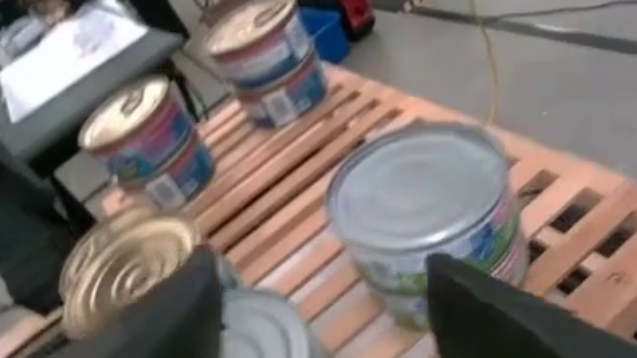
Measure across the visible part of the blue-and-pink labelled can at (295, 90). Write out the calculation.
Real span ≈ 7.4 cm
Endpoints: (248, 113), (325, 76)
Span in pixels = √((325 - 248)² + (113 - 76)²) = 85 px
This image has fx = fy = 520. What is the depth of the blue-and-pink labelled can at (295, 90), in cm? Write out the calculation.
Distance = focal length · real span / span in pixels = 520 · 7.4 / 85 = 45.3 cm
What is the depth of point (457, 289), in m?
0.091
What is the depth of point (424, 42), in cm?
241.1
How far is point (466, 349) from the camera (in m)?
0.088
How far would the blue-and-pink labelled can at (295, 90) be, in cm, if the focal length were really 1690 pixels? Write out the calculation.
Distance = focal length · real span / span in pixels = 1690 · 7.4 / 85 = 147.1 cm
